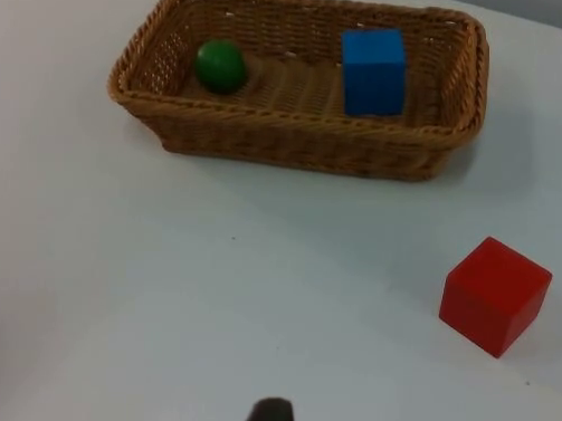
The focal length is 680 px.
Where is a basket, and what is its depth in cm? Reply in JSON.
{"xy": [301, 146], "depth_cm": 53.6}
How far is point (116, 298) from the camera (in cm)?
48.3
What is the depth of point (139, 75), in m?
0.561
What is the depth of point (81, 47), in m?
0.684
